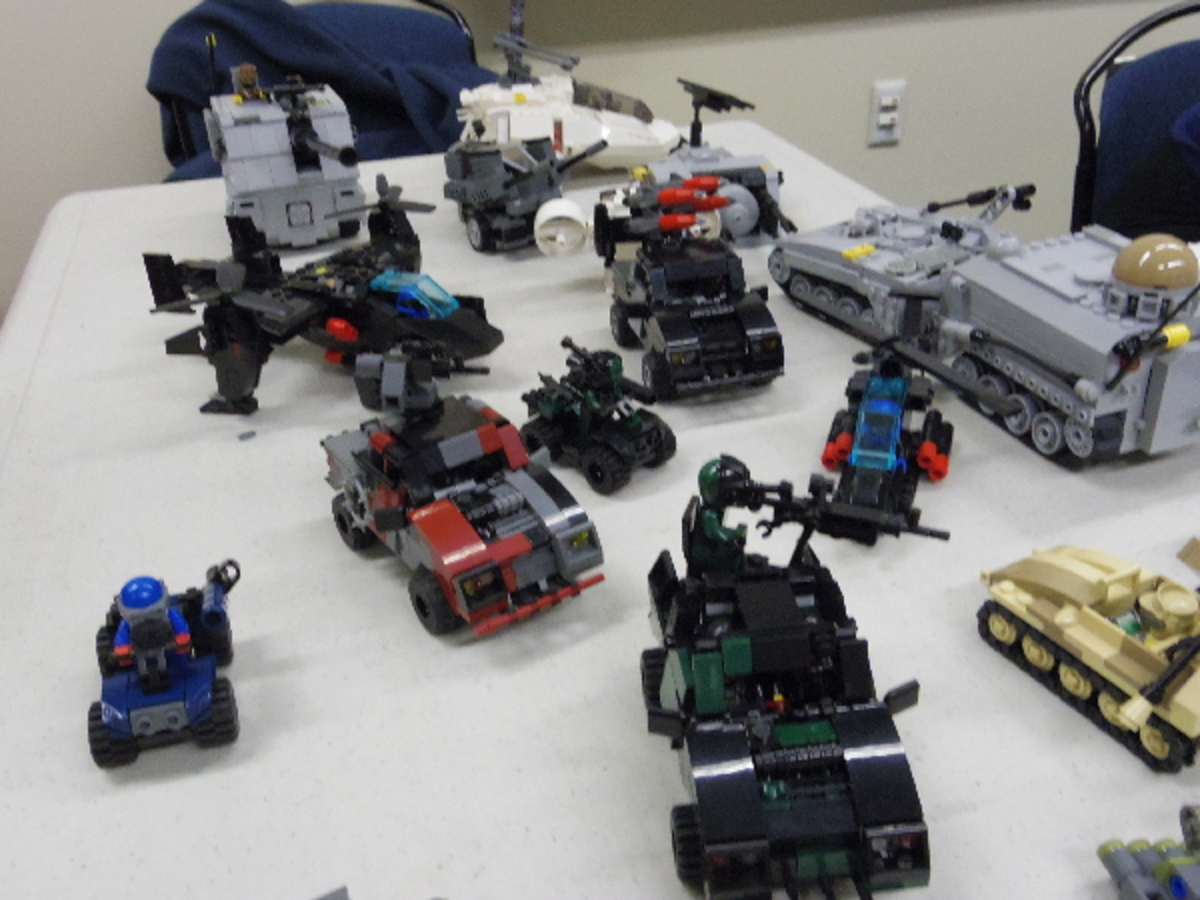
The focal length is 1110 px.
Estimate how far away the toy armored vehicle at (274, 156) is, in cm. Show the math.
Endpoints: (292, 79), (292, 249)
Physical size ≈ 11.1 cm
Apparent size = 249 - 79 = 170 px
Depth = focal length · physical size / apparent size = 1110 · 11.1 / 170 = 72.5 cm
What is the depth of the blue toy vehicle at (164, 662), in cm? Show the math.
Endpoints: (133, 577), (133, 761)
Physical size ≈ 5.7 cm
Apparent size = 761 - 577 = 184 px
Depth = focal length · physical size / apparent size = 1110 · 5.7 / 184 = 34.4 cm
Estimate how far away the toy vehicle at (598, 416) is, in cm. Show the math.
Endpoints: (540, 373), (665, 462)
Physical size ≈ 6.4 cm
Apparent size = √((665 - 540)² + (462 - 373)²) = 153 px
Depth = focal length · physical size / apparent size = 1110 · 6.4 / 153 = 46.4 cm
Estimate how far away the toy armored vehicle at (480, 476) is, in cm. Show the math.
Endpoints: (357, 360), (579, 593)
Physical size ≈ 11.6 cm
Apparent size = √((579 - 357)² + (593 - 360)²) = 322 px
Depth = focal length · physical size / apparent size = 1110 · 11.6 / 322 = 40.0 cm
